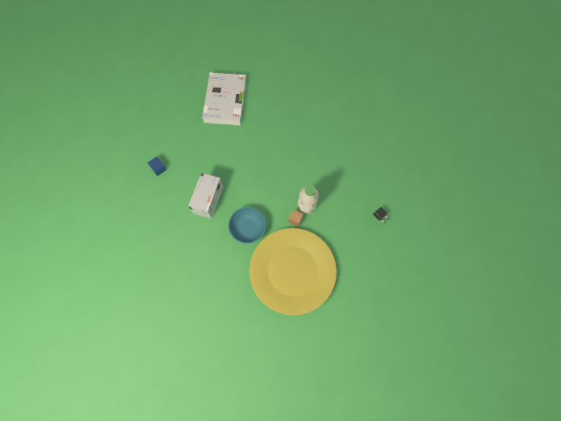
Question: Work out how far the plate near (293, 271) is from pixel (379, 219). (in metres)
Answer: 0.3

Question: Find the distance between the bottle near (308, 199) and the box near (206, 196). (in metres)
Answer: 0.3

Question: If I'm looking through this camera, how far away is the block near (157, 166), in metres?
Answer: 1.2

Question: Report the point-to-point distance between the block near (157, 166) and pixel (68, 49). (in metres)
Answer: 0.6

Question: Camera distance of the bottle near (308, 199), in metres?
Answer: 1.1

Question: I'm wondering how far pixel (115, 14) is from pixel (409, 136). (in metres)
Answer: 1.2

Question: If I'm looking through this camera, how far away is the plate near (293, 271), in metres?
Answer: 1.2

